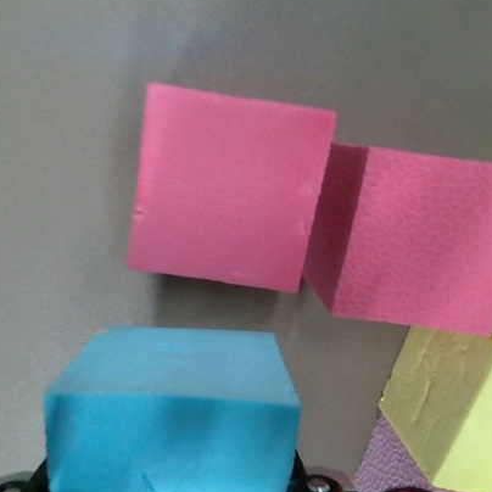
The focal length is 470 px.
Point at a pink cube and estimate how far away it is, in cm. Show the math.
Location: (231, 172)
Opposite edges: (216, 280), (242, 99)
Span in the image = √((242 − 216)² + (280 − 99)²) = 183 px
Actual span ≈ 5.6 cm
Depth = focal length × actual span ÷ span in the image = 470 × 5.6 ÷ 183 = 14.4 cm
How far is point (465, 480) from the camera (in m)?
0.178
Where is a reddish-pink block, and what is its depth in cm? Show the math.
Location: (418, 234)
Opposite edges: (412, 324), (434, 156)
Span in the image = √((434 − 412)² + (324 − 156)²) = 169 px
Actual span ≈ 5.5 cm
Depth = focal length × actual span ÷ span in the image = 470 × 5.5 ÷ 169 = 15.3 cm
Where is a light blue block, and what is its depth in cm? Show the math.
Location: (172, 423)
Opposite edges: (48, 442), (295, 442)
Span in the image = 295 − 48 = 247 px
Actual span ≈ 5.6 cm
Depth = focal length × actual span ÷ span in the image = 470 × 5.6 ÷ 247 = 10.7 cm
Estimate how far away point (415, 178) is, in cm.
14.5
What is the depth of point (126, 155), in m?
0.202
